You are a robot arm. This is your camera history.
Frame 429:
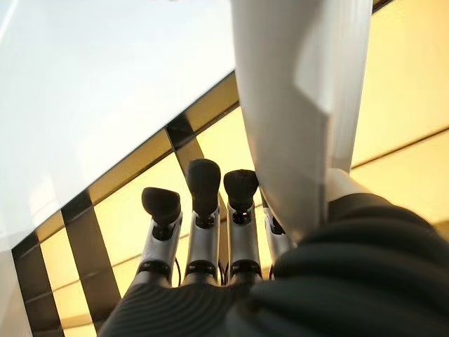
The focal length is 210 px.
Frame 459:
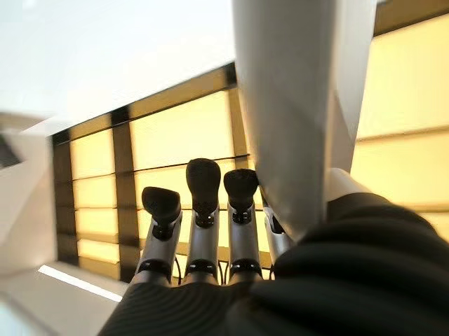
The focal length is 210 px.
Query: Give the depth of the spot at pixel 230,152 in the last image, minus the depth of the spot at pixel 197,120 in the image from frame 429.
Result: 112 mm
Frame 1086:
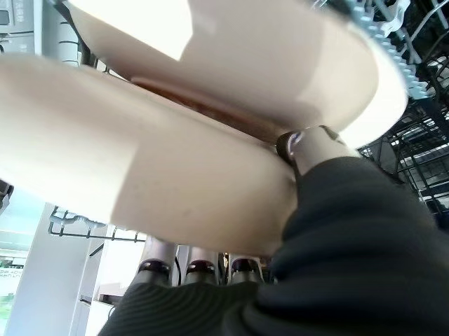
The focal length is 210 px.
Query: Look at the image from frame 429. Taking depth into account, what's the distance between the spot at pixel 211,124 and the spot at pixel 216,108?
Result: 39 mm
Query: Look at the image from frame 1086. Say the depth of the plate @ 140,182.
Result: 71 mm
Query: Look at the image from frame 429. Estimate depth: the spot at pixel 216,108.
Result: 480 mm
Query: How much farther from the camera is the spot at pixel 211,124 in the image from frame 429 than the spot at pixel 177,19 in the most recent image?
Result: 416 mm
